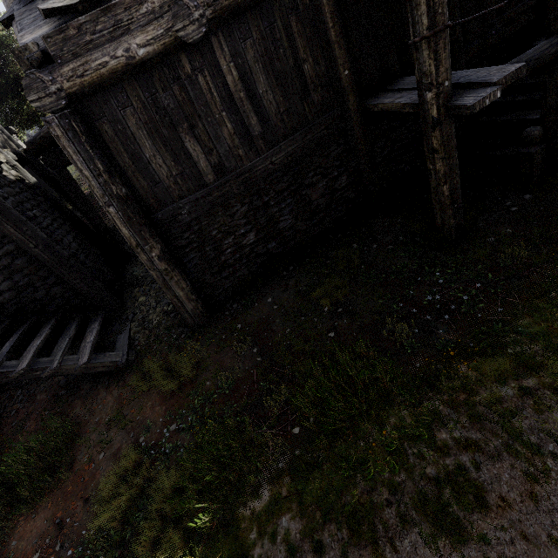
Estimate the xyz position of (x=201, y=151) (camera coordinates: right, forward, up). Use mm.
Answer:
(-1441, 5211, 2386)

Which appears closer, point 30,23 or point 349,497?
point 349,497

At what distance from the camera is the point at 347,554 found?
2682 mm

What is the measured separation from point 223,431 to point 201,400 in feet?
3.75

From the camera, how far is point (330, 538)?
9.25 feet

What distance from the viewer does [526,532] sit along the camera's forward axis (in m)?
2.31

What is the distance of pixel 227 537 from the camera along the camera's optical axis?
3277 millimetres

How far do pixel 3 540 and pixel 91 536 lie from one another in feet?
7.31

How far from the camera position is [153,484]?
429 centimetres

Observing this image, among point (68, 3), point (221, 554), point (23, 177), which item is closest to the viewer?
point (221, 554)

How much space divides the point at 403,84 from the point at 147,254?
5.88 m

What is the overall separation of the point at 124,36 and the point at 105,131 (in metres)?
1.42

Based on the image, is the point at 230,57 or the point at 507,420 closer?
the point at 507,420

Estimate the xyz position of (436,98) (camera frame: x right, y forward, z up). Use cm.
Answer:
(222, 394, 255)

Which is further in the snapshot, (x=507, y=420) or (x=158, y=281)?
(x=158, y=281)

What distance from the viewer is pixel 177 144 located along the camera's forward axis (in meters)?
5.14

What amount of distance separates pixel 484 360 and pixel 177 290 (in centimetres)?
541

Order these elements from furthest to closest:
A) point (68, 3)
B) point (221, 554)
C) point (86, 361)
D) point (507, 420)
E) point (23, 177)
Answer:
point (23, 177) > point (86, 361) > point (68, 3) > point (221, 554) > point (507, 420)

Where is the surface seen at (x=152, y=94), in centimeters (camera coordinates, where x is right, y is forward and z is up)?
(-215, 473, 313)

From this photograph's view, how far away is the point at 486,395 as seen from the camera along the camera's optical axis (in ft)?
9.96

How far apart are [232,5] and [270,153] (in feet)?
7.38

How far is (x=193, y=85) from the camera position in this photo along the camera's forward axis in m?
4.83

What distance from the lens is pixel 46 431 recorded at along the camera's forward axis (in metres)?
6.29
